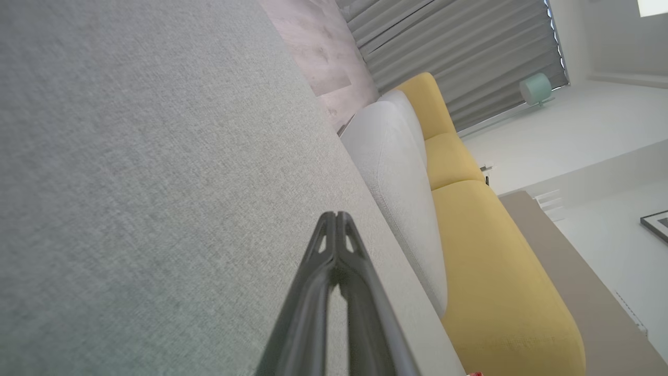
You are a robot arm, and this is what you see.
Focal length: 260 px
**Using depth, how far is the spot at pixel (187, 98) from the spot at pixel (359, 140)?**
Close to 792 millimeters.

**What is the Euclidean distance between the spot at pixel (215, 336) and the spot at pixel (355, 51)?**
My estimate is 3401 millimeters.

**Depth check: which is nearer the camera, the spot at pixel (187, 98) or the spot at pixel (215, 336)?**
That's the spot at pixel (215, 336).

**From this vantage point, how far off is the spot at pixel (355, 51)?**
It's about 2979 millimeters away.

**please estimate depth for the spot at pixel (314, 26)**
The spot at pixel (314, 26) sits about 1832 millimeters away.

